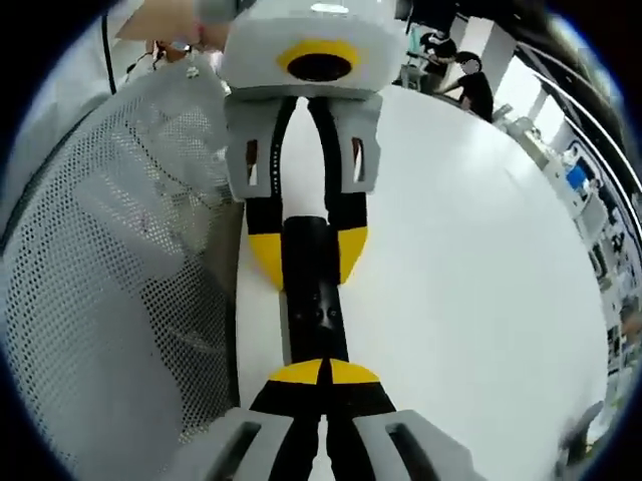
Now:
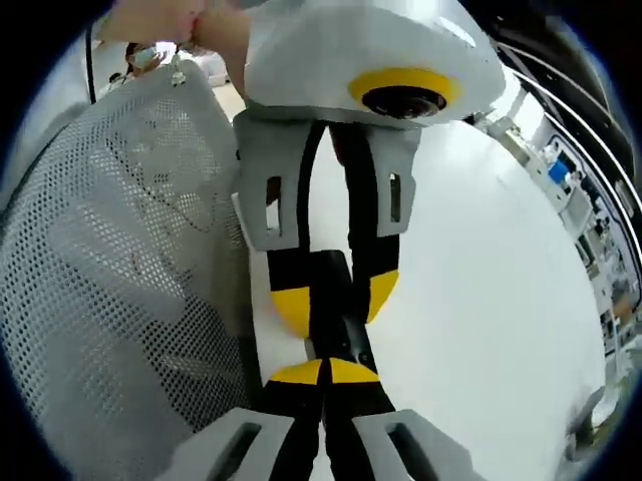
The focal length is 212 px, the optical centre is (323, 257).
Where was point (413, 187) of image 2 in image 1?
[378, 152]
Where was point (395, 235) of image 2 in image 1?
[360, 193]
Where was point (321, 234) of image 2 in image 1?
[307, 204]
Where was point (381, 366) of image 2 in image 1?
[351, 329]
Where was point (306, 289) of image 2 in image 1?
[277, 235]
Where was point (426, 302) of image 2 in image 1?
[407, 273]
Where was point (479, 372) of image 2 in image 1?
[463, 355]
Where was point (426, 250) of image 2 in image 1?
[413, 225]
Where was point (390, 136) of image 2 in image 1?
[351, 106]
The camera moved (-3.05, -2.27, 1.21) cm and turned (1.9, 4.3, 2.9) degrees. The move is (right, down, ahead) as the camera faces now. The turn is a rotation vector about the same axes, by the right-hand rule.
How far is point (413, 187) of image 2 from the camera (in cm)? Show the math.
Match in image 1: (378, 152)
Lens distortion: too large to triangulate
Depth ≈ 10.3 cm
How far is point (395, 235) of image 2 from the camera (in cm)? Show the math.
Match in image 1: (360, 193)
Lens distortion: small
Without the rotation = (360, 193) rotated by (-1.9, -4.3, -2.9) degrees = (340, 200)
Disparity in x = 340 − 395 = -55 px
Pixels from centre = 340 − 323 = 17 px
Depth = (focal length × move right − pixels from centre × move ahead) ÷ disparity = (212 × (-3.05) − 17 × 1.21) ÷ (-55) = (-646.6 − 20.57) ÷ (-55) = -667.17 ÷ (-55) = 12.1 cm
